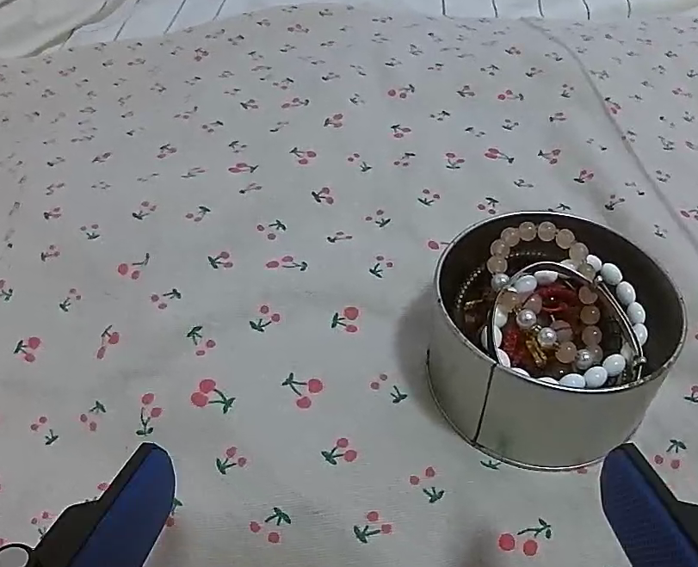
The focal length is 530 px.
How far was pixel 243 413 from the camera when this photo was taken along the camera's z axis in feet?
0.643

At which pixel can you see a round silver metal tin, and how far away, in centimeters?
[546, 421], 16.4 centimeters

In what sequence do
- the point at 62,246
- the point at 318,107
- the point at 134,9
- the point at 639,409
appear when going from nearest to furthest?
the point at 639,409 → the point at 62,246 → the point at 318,107 → the point at 134,9

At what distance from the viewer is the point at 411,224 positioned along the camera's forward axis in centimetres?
27.3

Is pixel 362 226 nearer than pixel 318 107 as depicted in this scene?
Yes

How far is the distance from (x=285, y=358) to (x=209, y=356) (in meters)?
0.032

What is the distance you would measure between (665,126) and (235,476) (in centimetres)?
35.4

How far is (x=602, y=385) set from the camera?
0.180 m

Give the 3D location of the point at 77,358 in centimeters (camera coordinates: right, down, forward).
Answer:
(-12.4, 3.3, 21.8)

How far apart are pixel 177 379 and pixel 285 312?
0.181 feet

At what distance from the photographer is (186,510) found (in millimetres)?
174

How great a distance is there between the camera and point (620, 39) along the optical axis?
0.403 metres

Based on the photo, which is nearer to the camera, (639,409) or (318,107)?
(639,409)

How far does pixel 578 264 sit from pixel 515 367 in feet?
0.171

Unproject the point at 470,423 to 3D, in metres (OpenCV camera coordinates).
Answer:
(0.044, 0.051, 0.187)

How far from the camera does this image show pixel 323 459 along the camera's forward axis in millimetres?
183

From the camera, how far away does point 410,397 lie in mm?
203

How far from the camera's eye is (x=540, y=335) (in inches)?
7.38
